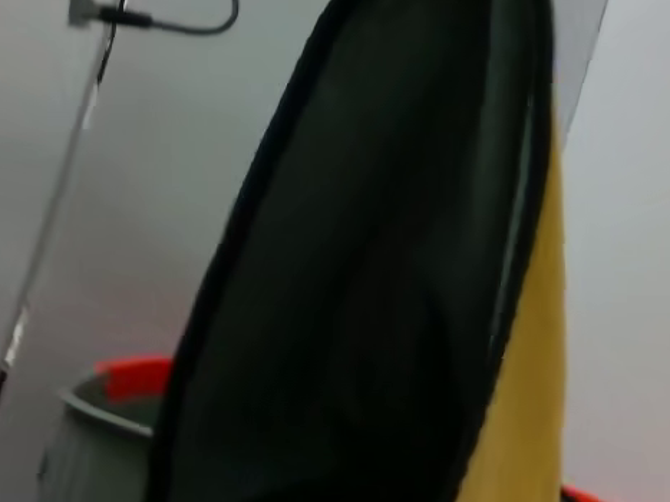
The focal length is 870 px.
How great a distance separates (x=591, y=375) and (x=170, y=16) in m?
0.43

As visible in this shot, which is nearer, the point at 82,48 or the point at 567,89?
the point at 82,48

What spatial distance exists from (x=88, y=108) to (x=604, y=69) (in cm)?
43.2

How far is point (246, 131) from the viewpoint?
0.69 meters

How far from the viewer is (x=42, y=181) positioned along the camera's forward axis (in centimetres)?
65.0

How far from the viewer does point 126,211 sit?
26.25 inches

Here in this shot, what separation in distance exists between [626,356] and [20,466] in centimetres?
45.7

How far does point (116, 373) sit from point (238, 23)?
29.5cm

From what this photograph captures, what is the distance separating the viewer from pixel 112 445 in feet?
1.34

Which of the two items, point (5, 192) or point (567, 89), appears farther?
point (567, 89)

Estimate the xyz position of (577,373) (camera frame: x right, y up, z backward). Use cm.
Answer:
(19.1, -9.6, -69.1)

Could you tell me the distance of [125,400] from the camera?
576 mm

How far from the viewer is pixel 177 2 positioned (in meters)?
0.67

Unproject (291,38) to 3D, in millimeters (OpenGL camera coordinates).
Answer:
(-35, 172, -697)

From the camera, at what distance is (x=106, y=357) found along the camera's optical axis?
26.28 inches

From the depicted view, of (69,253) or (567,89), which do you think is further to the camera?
(567,89)

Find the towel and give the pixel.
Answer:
(380, 277)

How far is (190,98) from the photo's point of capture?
0.68m
